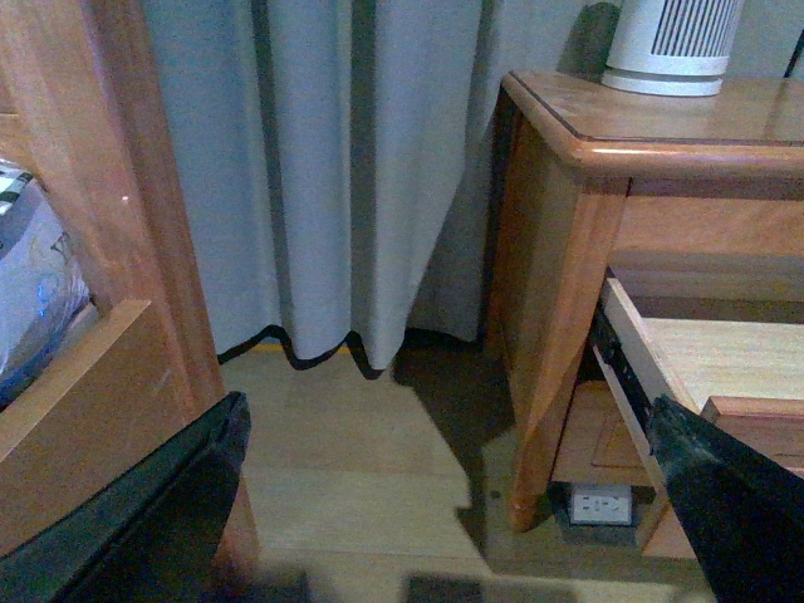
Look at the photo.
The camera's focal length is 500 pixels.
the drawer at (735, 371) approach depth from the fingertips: 23.4 cm
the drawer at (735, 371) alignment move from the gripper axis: 25.2 cm right; 16.7 cm down
